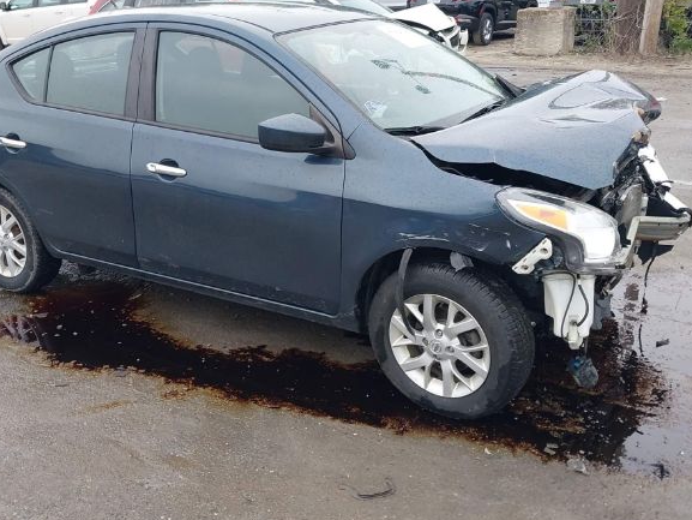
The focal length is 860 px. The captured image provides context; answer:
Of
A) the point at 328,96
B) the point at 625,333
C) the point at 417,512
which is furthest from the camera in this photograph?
the point at 625,333

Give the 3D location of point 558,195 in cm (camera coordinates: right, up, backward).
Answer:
(89, 27, -364)

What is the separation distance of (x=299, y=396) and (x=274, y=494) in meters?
0.76

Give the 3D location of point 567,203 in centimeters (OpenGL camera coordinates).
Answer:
(90, 23, -353)

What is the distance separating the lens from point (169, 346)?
4644 mm

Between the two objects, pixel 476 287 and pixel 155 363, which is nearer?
pixel 476 287

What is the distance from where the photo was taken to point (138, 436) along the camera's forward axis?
12.5 feet

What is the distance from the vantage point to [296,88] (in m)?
4.02

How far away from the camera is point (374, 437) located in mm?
3752

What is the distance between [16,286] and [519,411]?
3.16 meters

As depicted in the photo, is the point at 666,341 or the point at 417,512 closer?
the point at 417,512

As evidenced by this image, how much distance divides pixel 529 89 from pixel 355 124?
1521 mm

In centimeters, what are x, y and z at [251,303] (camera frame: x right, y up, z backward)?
(-48, -22, -432)

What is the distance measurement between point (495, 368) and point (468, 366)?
0.50 feet

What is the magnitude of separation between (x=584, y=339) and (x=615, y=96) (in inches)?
58.7

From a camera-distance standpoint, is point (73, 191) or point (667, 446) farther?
point (73, 191)

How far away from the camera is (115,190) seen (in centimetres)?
450

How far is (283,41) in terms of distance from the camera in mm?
4192

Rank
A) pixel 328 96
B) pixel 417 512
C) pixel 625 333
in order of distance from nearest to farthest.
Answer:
1. pixel 417 512
2. pixel 328 96
3. pixel 625 333

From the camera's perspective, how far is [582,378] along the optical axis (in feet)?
12.6

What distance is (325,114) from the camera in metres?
3.93

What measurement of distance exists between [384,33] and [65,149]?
1908 millimetres

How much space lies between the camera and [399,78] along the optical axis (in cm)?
447
